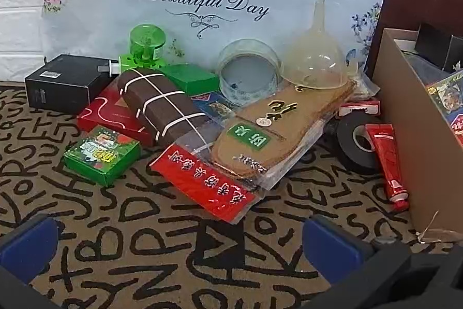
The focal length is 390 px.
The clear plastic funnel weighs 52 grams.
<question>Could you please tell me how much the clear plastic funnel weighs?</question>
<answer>The clear plastic funnel weighs 52 grams.</answer>
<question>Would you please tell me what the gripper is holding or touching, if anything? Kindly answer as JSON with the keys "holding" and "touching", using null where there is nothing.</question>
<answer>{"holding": null, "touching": null}</answer>
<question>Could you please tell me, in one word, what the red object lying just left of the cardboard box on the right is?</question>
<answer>Tube</answer>
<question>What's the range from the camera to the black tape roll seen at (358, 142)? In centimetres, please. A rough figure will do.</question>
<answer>42</answer>
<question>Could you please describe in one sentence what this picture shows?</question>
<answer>A gripper with blue-padded fingers faces a collection of small items, including a packaged insole, a clear funnel, small boxes and a red tube, on a brown surface printed with black letters.</answer>
